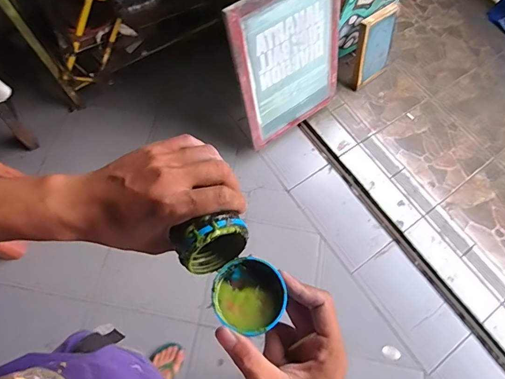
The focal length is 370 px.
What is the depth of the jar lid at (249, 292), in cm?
31.2
